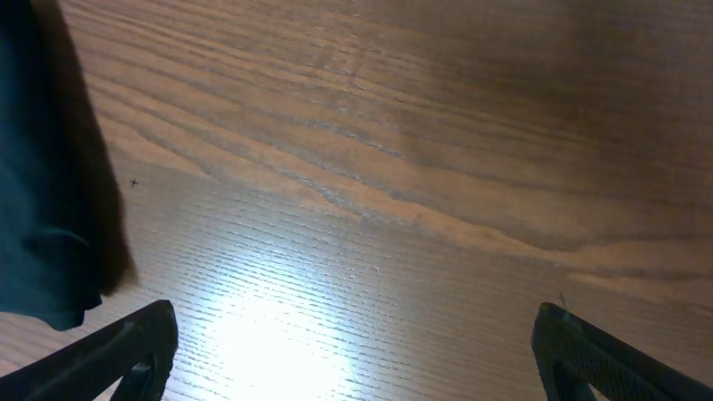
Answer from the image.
**Question:** Tell me the sideways distance I'd have to cover to line up with the black fabric at <48, 241>.
**Answer:** Roughly 8.2 inches to the left for the black fabric at <48, 241>.

**Question:** What is the projected distance from the fingertips to the black fabric at <48, 241> along the approach direction?
**Answer:** 5.4 inches in the pointing direction.

